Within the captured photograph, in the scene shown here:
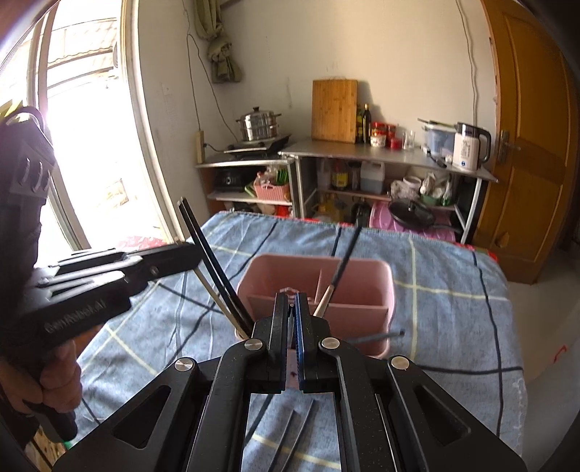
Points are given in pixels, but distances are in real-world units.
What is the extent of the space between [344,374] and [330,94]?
1.552 meters

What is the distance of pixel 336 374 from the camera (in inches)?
2.63

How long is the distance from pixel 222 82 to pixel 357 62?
101.6 centimetres

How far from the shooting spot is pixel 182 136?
1226 millimetres

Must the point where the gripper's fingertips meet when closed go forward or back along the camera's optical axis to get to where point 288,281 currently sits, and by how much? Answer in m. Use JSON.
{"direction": "forward", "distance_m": 0.125}

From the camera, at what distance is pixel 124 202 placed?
3.217m

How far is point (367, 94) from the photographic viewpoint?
3.760 feet

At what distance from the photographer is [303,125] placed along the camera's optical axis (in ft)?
4.744

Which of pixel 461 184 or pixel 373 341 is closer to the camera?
pixel 373 341

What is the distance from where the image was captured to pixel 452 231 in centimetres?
105.2

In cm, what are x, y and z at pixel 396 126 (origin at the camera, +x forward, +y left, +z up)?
(118.4, -70.4, 76.2)

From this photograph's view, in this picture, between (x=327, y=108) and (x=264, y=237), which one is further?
(x=327, y=108)

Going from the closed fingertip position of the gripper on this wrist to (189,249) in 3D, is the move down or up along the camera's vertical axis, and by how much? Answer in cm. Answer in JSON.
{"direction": "up", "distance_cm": 3.3}

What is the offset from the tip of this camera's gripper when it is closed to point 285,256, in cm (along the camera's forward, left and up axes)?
(11.6, 0.4, 2.3)

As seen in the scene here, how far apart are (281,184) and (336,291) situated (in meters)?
1.137

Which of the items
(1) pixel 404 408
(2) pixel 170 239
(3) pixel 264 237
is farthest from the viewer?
(2) pixel 170 239

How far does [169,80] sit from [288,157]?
37.68 inches

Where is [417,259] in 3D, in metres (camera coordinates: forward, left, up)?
(0.399, -0.262, -0.031)

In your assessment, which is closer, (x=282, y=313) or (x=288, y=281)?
(x=282, y=313)

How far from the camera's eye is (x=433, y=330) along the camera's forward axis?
0.269 metres

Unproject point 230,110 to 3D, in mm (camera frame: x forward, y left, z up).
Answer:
(1515, 469, 1065)

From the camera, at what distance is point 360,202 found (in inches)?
60.07

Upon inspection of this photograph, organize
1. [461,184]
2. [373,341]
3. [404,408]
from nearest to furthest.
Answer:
[404,408] < [373,341] < [461,184]

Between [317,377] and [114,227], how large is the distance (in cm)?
348.6

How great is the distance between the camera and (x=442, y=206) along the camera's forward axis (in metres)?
1.173

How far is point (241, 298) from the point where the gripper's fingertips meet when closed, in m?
0.100

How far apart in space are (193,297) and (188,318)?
0.052 meters
